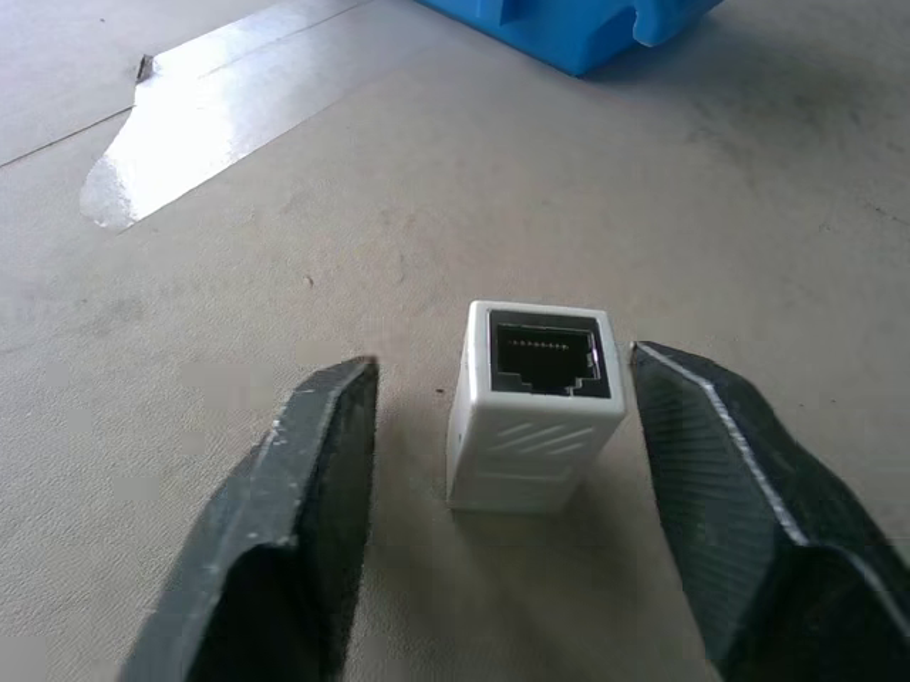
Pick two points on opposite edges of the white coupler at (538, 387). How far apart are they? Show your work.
Actual size ≈ 3.3 cm
Opposite edges: (529, 512), (545, 306)
Size in the image = sqrt((545 - 529)^2 + (512 - 306)^2) = 207 px
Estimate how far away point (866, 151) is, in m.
0.161
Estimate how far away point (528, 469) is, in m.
0.093
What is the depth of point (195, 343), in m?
0.105
